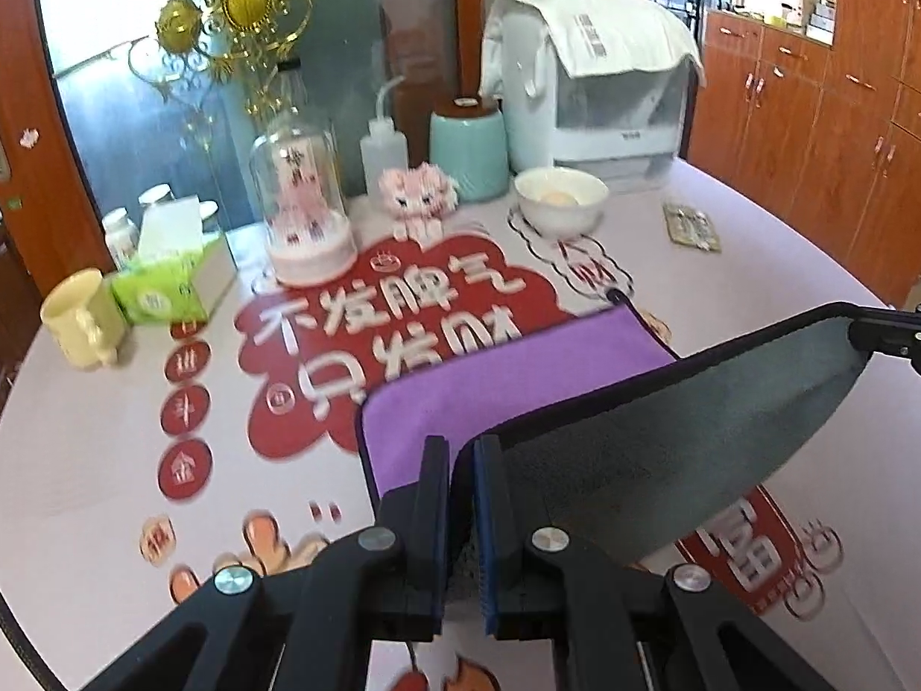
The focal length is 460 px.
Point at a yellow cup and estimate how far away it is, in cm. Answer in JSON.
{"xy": [83, 318], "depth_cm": 36.9}
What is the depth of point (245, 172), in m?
0.617
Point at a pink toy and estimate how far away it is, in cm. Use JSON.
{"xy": [423, 194], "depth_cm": 53.8}
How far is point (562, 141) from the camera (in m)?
0.545
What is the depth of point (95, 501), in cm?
29.6
